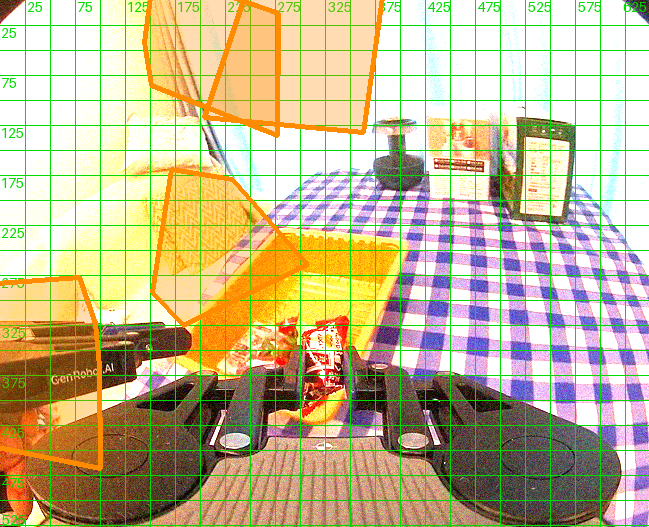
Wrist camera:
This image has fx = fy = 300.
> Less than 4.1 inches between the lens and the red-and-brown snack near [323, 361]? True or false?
False
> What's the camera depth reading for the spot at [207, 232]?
Roughly 48.1 inches
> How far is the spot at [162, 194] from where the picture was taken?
Roughly 45.7 inches
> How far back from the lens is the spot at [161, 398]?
Roughly 2.9 inches
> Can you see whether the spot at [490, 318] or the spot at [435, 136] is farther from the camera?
The spot at [435, 136]
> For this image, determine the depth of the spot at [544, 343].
Roughly 11.5 inches
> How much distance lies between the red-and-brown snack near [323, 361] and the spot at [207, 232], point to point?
Roughly 48.0 inches
